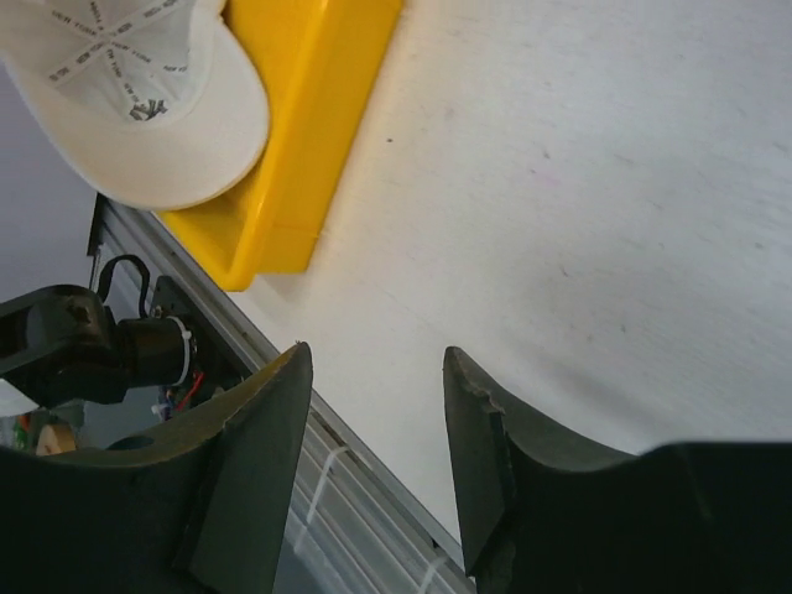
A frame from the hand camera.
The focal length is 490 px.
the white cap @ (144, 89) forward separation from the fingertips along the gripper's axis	0.348 m
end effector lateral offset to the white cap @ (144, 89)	0.228 m to the left
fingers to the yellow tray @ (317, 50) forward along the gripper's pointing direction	0.187 m
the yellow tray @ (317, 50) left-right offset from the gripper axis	0.037 m to the left
